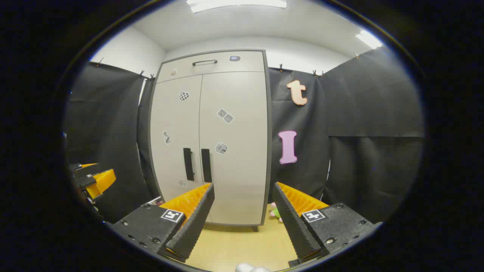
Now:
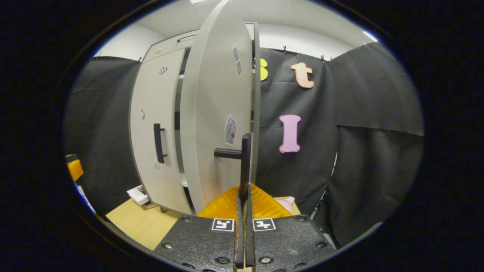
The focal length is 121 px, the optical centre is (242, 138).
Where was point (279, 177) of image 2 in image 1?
hidden
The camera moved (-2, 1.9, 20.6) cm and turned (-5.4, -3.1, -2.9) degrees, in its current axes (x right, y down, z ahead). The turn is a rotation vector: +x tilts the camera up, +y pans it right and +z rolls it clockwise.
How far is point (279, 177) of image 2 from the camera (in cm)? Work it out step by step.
Same point in image 1: hidden, so can't triangulate
Depth by eye ≈ 83.9 cm
